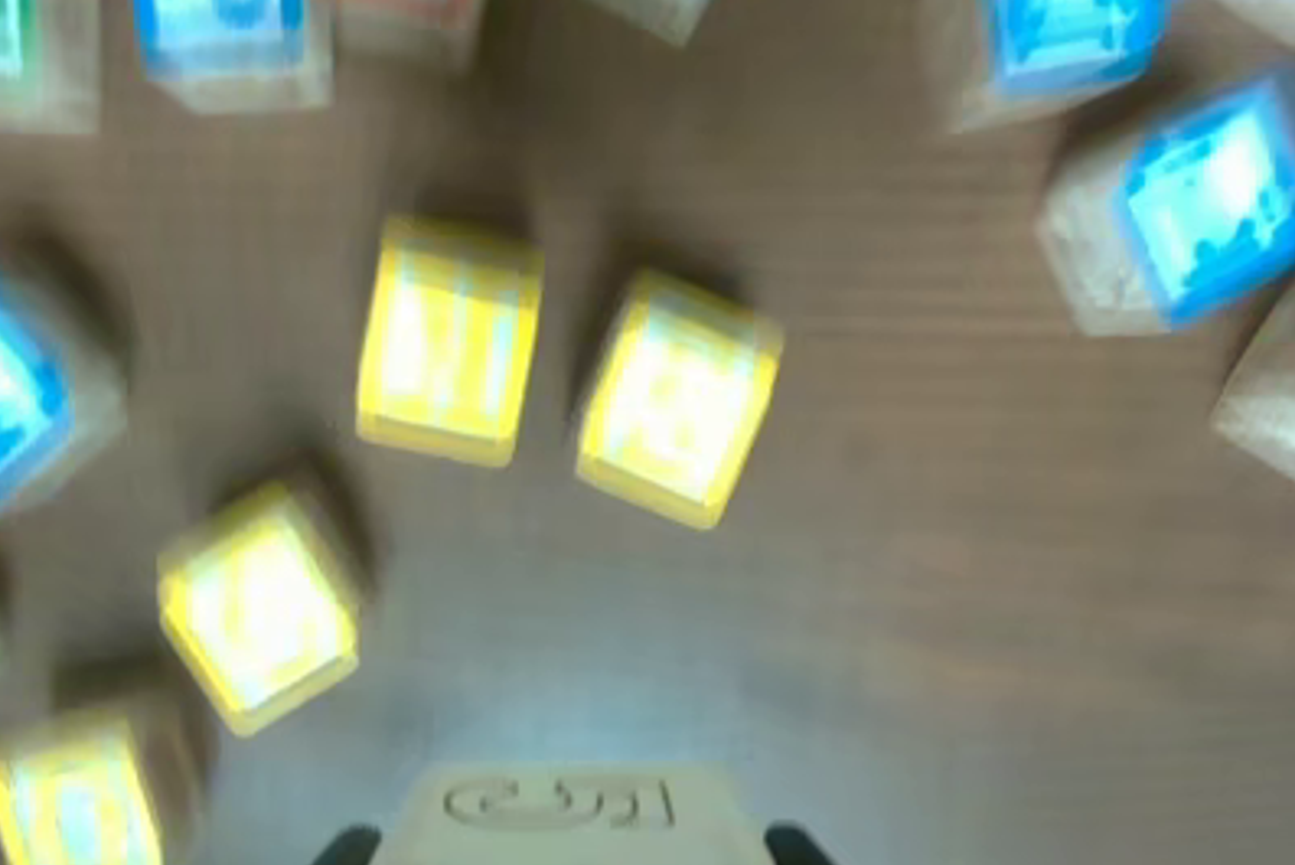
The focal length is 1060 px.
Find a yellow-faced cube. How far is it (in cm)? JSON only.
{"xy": [680, 399], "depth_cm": 19.8}
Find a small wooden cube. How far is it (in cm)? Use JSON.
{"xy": [259, 582], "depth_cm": 20.1}
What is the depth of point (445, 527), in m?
0.231
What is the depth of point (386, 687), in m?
0.236
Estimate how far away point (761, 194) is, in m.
0.223
